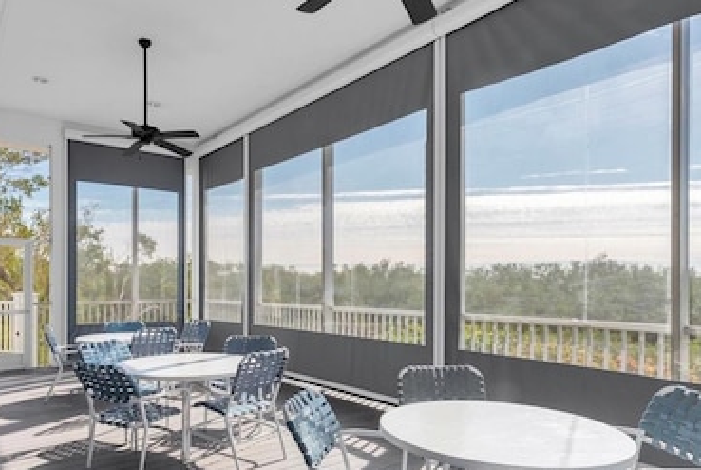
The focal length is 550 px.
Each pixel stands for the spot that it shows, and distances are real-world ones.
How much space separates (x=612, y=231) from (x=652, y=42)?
4.05ft

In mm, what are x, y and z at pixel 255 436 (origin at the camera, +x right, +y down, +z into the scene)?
(-799, 1684, 4376)

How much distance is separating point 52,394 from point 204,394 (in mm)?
1752

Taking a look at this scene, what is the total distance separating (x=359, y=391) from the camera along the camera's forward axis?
5.85m

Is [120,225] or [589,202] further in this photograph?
[120,225]

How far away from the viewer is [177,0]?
467cm

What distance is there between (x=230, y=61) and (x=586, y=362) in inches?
179

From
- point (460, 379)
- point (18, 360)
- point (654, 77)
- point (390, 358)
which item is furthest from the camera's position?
point (18, 360)

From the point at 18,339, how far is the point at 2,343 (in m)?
0.20

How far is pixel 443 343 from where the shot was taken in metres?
4.78

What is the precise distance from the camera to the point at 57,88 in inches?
261

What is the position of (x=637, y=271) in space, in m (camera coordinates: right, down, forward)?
(1.91, 0.26, 3.82)

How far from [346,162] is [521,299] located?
110 inches

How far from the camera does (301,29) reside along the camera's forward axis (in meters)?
5.27

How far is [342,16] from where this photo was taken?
5.04 m

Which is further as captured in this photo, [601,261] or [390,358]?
[390,358]

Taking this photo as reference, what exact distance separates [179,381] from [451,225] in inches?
103

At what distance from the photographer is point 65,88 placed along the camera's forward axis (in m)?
6.63

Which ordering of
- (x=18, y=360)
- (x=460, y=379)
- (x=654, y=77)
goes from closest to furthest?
(x=460, y=379) < (x=654, y=77) < (x=18, y=360)

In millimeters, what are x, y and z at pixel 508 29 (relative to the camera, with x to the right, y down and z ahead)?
(1207, -1575, 4515)

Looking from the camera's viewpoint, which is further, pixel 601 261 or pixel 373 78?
pixel 373 78

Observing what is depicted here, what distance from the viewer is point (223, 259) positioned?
28.3 ft

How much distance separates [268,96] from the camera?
712 cm
